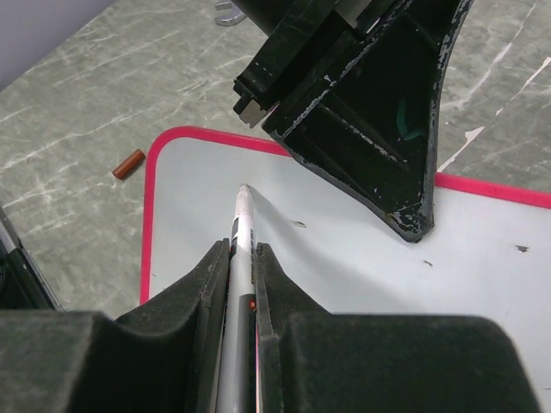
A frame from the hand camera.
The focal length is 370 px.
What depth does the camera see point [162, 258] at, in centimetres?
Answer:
roughly 21.7 centimetres
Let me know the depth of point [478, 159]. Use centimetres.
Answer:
roughly 36.7 centimetres
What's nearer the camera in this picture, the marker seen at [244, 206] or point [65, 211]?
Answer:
the marker seen at [244, 206]
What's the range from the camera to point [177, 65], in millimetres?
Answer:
roughly 471 millimetres
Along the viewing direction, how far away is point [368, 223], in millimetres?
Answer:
roughly 181 millimetres
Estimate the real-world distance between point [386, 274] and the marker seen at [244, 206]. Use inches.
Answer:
roughly 3.0 inches
